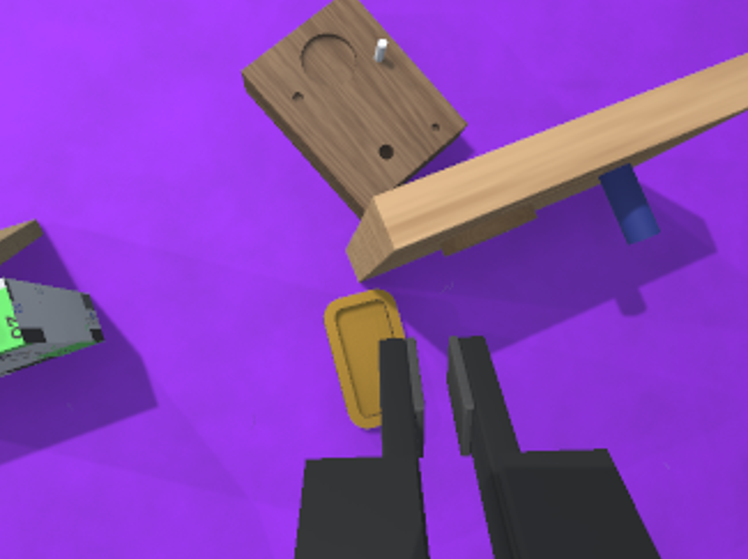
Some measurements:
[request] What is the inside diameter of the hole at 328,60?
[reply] Around 3 centimetres.
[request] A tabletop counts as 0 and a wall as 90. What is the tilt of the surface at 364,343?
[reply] Around 0 deg.
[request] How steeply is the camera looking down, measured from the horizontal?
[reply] Around 82 deg.
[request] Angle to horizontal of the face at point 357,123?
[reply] Around 0 deg.
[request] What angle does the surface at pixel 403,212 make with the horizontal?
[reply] Around 0 deg.
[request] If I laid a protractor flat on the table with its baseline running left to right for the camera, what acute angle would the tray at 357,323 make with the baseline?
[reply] Around 75 deg.
